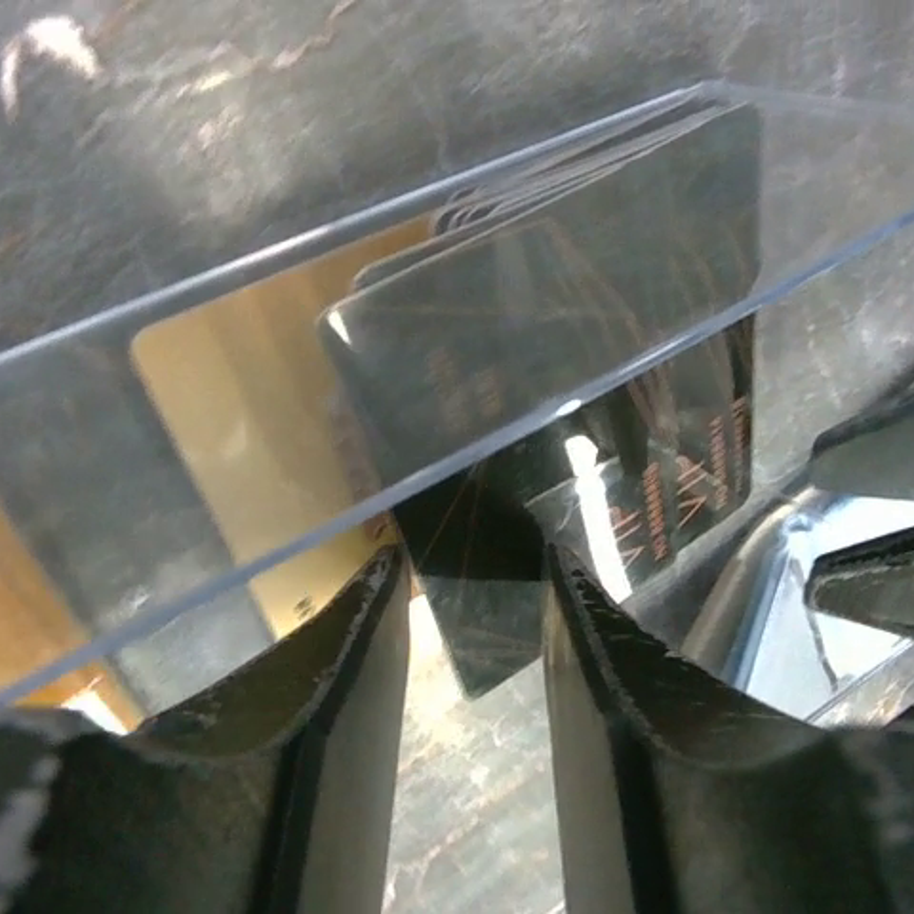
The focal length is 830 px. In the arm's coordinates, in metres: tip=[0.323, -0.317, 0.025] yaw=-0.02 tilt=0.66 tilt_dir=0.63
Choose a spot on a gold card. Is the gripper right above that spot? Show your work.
Gold card: pixel (233, 370)
Where the gripper would land: (473, 561)
Error right in the image ≈ -0.034 m
Error up in the image ≈ 0.040 m
Image right, in the arm's axes = (cos(yaw), sin(yaw)) = (cos(-0.02), sin(-0.02)) = (1.000, -0.020)
Image up, in the arm's axes = (-sin(yaw), cos(yaw)) = (0.020, 1.000)
Move = error right * image right + error up * image up = -0.034 * (1.000, -0.020) + 0.040 * (0.020, 1.000) = (-0.033, 0.041) m
New position = tip + move = (0.323, -0.317) + (-0.033, 0.041) = (0.290, -0.276) m
Length of the move = sqrt((-0.033)^2 + 0.041^2) = 0.053 m
Lined up (within 0.02 m)? 0.053 >= 0.02, so no
